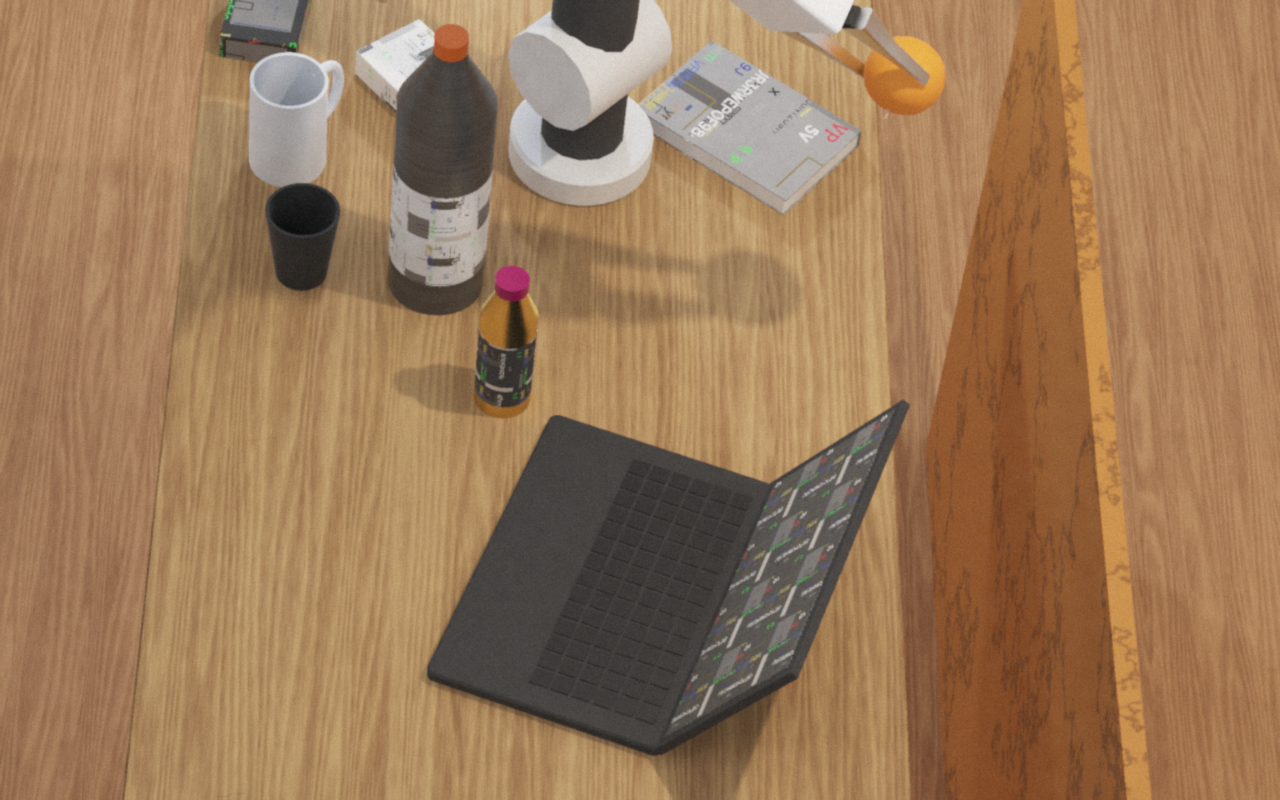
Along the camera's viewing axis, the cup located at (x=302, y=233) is 3.59 m out.
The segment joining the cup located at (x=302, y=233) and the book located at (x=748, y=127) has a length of 0.45 m.
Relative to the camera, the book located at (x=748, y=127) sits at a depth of 3.73 m.
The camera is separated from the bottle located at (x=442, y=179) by 3.43 m.
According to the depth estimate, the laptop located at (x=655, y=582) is 3.38 m from the camera.
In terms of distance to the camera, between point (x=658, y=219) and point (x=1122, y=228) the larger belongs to point (x=1122, y=228).
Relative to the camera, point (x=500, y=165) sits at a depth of 3.70 m.
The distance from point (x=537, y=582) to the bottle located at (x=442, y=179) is 0.36 m.
